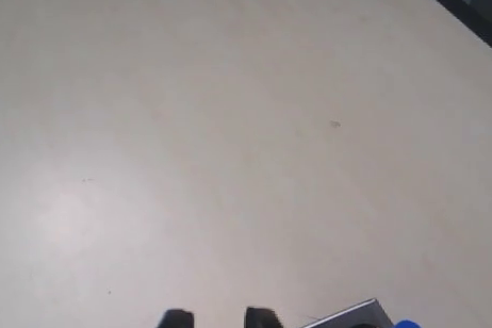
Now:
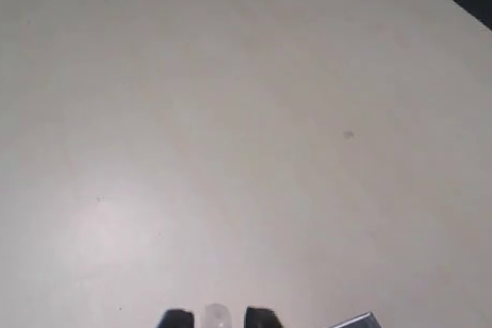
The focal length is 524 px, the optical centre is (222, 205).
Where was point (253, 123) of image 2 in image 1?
[241, 110]
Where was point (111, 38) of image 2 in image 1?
[93, 17]
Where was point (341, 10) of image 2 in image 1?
[326, 1]
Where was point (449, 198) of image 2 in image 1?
[433, 191]
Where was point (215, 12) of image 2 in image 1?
out of view
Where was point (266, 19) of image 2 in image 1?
[252, 6]
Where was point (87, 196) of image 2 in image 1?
[72, 178]
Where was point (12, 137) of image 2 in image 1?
out of view
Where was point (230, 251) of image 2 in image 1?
[220, 238]
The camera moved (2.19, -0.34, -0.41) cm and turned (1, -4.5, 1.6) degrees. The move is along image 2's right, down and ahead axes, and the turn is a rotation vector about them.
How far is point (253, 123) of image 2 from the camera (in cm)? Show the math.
In image 1: (241, 110)
Lens distortion: small
Without the rotation = (241, 110) rotated by (-1, 4.5, -1.6) degrees = (280, 118)
Parallax in x = 280 - 253 = 27 px
Pixels from centre = 280 - 222 = 58 px
Depth = (focal length · move right - pixels from centre · move ahead) / parallax = (524 · 2.19 - 58 · (-0.41)) / 27 = (1147.56 - (-23.78)) / 27 = 1171.34 / 27 = 43.4 cm
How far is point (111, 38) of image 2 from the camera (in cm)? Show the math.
In image 1: (93, 17)
Lens distortion: small
Without the rotation = (93, 17) rotated by (-1, 4.5, -1.6) degrees = (132, 33)
Parallax in x = 132 - 111 = 21 px
Pixels from centre = 132 - 222 = -90 px
Depth = (focal length · move right - pixels from centre · move ahead) / parallax = (524 · 2.19 - (-90) · (-0.41)) / 21 = (1147.56 - 36.9) / 21 = 1110.66 / 21 = 52.9 cm
